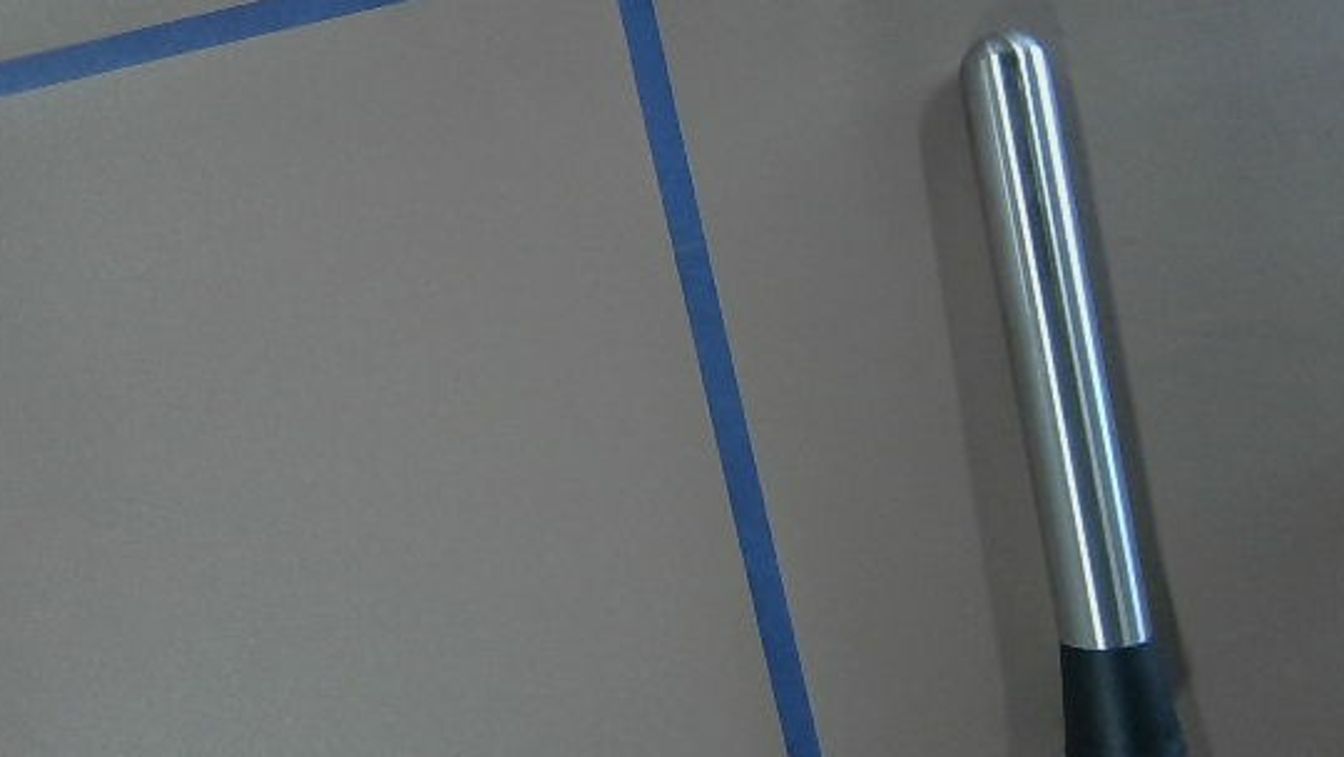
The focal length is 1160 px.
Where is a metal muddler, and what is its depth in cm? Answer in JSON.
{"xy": [1123, 730], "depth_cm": 32.6}
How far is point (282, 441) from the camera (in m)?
0.34
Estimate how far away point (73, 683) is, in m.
0.35
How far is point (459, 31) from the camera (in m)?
0.34
